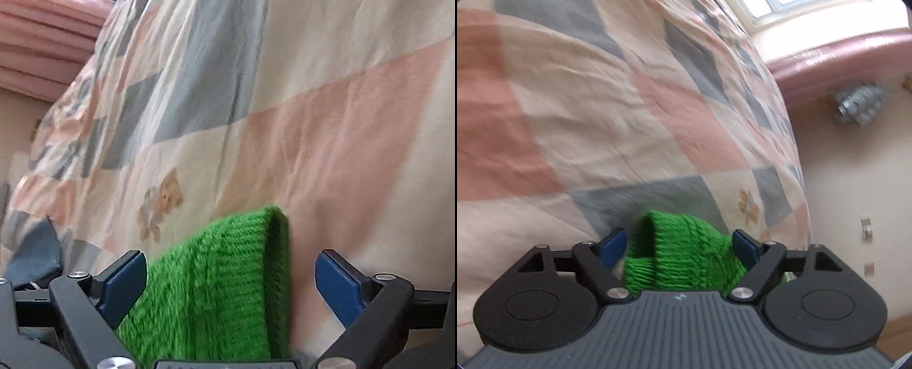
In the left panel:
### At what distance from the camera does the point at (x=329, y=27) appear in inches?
6.0 inches.

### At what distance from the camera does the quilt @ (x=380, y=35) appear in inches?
5.0 inches.

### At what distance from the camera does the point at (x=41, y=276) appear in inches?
31.5 inches.

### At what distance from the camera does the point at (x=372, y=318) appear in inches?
2.8 inches.

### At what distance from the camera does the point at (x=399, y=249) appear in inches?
4.1 inches.

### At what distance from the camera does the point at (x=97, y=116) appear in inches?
28.9 inches.

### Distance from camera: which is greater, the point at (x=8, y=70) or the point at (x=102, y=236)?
The point at (x=8, y=70).

